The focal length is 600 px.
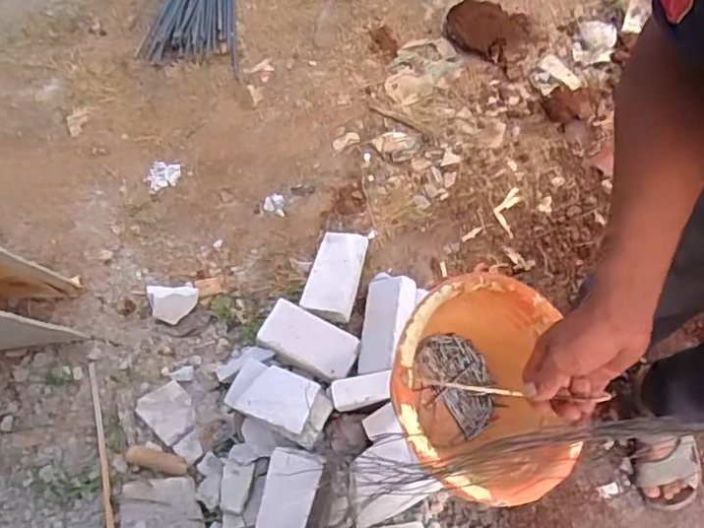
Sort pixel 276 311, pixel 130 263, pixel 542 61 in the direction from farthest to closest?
1. pixel 542 61
2. pixel 130 263
3. pixel 276 311

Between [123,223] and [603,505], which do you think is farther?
[123,223]

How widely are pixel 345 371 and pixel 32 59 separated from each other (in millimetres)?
1177

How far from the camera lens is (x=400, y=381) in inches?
26.19

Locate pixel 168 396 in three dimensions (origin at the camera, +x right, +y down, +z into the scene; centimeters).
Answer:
(-38.3, 27.7, 126.3)

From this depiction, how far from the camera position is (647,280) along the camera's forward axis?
48.7 cm

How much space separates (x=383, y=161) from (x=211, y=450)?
0.749 m

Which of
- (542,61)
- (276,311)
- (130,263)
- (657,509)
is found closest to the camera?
(657,509)

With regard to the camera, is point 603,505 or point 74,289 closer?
point 603,505

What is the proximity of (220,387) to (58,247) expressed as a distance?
0.532 meters

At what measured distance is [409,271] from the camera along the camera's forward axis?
133.4 cm

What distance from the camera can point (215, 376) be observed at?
125.8 cm

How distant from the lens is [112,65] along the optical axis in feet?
5.115

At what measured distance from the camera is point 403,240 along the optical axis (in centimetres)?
136.1

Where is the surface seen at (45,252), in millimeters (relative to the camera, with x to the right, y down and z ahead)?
(-715, -26, 1412)

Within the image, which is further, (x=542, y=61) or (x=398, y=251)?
(x=542, y=61)

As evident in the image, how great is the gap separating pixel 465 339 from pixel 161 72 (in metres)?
1.086

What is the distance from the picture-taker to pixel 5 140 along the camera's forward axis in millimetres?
1457

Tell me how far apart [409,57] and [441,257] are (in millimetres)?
555

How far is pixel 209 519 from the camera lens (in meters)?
1.128

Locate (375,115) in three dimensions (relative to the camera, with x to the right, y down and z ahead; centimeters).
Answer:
(5.8, -36.2, 147.6)

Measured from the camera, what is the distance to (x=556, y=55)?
153.9 centimetres

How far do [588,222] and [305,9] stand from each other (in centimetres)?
90.7
